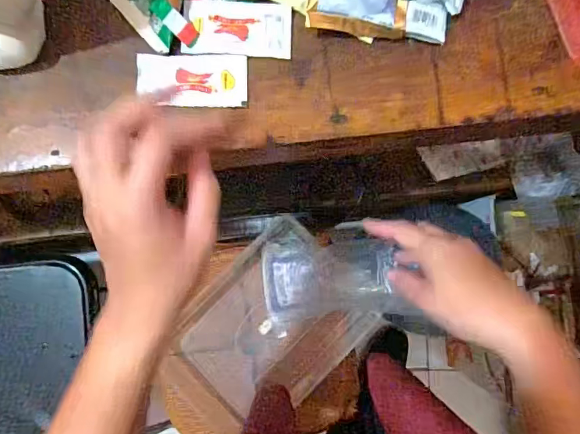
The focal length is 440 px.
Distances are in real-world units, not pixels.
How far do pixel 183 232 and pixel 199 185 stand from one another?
0.096 ft

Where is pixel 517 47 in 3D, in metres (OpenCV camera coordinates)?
(0.166, -0.123, 0.324)

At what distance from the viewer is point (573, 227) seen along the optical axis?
1106 mm

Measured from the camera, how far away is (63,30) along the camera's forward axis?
1.005ft

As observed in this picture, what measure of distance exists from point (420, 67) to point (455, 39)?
34 mm

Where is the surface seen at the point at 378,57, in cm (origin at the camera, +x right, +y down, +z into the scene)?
(6.4, -11.6, 32.2)

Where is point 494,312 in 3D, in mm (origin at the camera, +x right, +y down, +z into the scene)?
(135, 64, 294)

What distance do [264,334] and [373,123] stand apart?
426 millimetres

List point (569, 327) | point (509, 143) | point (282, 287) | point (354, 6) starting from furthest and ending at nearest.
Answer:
point (569, 327), point (509, 143), point (282, 287), point (354, 6)

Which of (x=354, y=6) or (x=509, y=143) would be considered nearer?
(x=354, y=6)

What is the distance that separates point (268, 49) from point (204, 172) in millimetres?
117

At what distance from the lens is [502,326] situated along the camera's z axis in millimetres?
290

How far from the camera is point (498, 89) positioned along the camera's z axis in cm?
32.3

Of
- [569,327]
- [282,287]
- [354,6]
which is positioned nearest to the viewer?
[354,6]

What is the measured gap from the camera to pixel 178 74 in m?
0.306

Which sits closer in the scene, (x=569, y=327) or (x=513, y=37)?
(x=513, y=37)

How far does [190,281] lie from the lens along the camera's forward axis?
0.248m

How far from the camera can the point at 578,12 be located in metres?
0.317

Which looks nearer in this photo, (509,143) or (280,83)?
(280,83)

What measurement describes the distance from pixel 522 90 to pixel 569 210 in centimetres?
95.0

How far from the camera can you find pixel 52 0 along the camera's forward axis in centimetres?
30.0

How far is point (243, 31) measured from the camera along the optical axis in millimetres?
311

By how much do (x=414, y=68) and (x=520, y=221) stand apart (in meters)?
1.050
